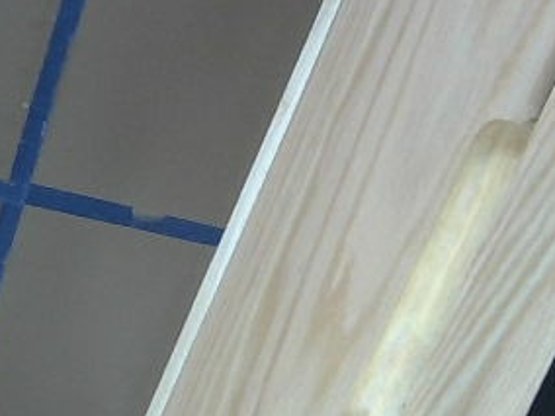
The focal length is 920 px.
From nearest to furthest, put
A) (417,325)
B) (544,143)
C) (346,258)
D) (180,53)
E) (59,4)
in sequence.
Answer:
(544,143)
(417,325)
(346,258)
(59,4)
(180,53)

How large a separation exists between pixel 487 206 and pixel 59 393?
0.755ft

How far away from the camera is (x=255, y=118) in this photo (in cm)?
43.2

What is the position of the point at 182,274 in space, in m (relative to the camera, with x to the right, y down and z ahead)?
(-0.046, 0.032, 0.437)

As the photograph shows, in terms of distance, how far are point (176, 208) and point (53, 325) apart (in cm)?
7.8

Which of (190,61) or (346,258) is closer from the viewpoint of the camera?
(346,258)

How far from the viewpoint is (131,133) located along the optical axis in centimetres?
40.8

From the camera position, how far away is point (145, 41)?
40.0 centimetres

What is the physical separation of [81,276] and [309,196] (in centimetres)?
11.3

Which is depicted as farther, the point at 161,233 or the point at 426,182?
the point at 161,233

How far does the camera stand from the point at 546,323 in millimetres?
262

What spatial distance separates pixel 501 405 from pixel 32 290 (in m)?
0.225

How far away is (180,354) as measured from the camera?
43.7 centimetres

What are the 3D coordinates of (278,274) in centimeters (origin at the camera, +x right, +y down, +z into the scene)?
(0.0, 2.8, 38.8)

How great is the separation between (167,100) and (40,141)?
0.195 ft

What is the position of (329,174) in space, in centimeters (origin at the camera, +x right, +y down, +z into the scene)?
(2.1, -1.4, 38.0)

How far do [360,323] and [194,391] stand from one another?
0.373 feet

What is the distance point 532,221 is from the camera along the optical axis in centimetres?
27.9

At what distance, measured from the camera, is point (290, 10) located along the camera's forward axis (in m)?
0.425

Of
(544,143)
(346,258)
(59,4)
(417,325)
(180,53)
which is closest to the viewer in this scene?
(544,143)

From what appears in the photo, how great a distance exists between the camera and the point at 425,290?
1.022ft

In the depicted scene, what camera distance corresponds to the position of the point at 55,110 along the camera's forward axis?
0.391m

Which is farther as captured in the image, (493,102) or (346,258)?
(346,258)
